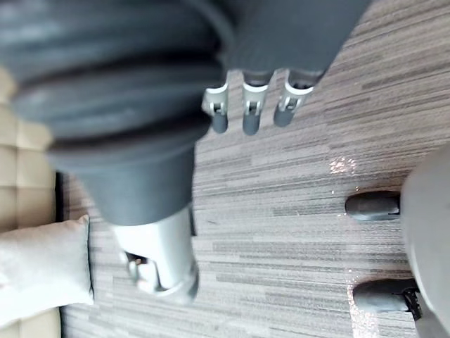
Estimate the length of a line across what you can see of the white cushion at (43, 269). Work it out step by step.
Physical size ≈ 35.5 cm
Edges: (35, 227), (51, 308)
Size in pixels = √((51 - 35)² + (308 - 227)²) = 83 px
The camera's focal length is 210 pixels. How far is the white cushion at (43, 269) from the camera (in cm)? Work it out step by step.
Depth = focal length × physical size / size in pixels = 210 × 35.5 / 83 = 89.8 cm
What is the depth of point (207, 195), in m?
0.723
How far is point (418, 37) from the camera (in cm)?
44.5
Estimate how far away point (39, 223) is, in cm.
103.6
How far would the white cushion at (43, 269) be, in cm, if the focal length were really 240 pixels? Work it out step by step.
Depth = focal length × physical size / size in pixels = 240 × 35.5 / 83 = 102.7 cm
